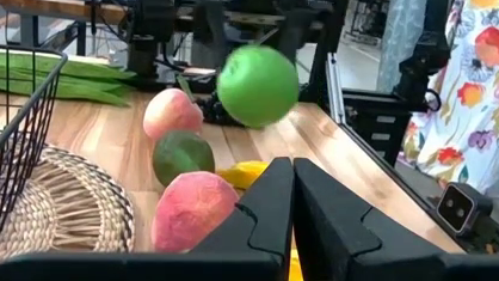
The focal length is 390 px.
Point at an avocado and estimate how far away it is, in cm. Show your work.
Pixel: (182, 154)
Edges: (153, 163), (209, 146)
Size in pixels = √((209 - 153)² + (163 - 146)²) = 59 px
Real size ≈ 6.5 cm
Depth = focal length · real size / size in pixels = 390 · 6.5 / 59 = 43.0 cm
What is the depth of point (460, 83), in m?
2.280
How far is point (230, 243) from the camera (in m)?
0.061
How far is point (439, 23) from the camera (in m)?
0.838
